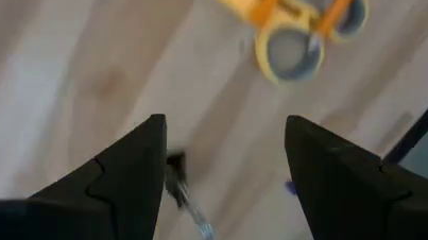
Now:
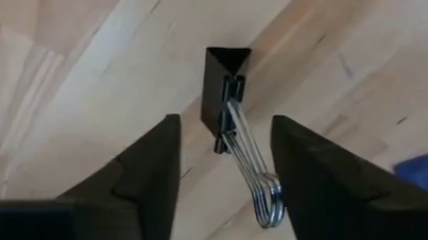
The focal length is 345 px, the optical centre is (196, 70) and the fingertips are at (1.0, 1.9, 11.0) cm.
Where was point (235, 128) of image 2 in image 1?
[183, 195]
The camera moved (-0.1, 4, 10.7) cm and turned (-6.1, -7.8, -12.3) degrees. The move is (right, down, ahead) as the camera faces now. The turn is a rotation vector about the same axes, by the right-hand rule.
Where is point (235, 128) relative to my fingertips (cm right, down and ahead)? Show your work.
Same point in image 1: (183, 195)
Lens distortion: too large to triangulate
Depth by eye ≈ 11.3 cm
Right of the camera = (x − centre x) × depth ÷ focal length = (235 − 196) × 11.3 ÷ 345 = 1.3 cm
Down from the camera = (y − centre y) × depth ÷ focal length = (128 − 70) × 11.3 ÷ 345 = 1.9 cm
Offset = (right, down, depth) − fingertips = (1.3, 1.9, 11.3) − (1.0, 1.9, 11.0) = (0.3, 0.0, 0.3) cm
Between the fingers? yes
